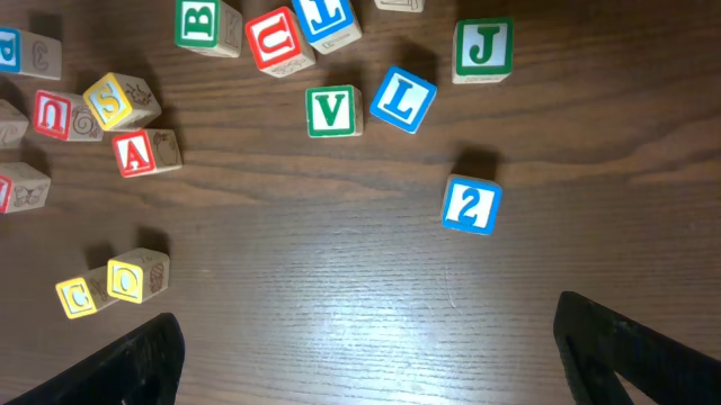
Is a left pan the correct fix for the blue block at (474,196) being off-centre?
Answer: no
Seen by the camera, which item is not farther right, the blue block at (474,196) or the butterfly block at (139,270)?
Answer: the butterfly block
